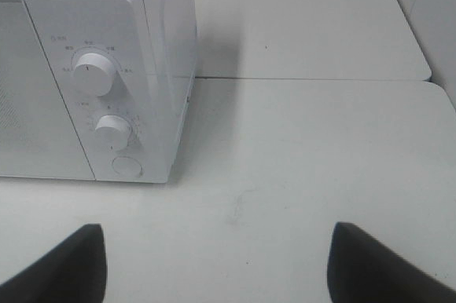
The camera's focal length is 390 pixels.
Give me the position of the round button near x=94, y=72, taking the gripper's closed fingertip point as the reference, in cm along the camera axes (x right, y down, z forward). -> -10.9, -10.1, 23.6
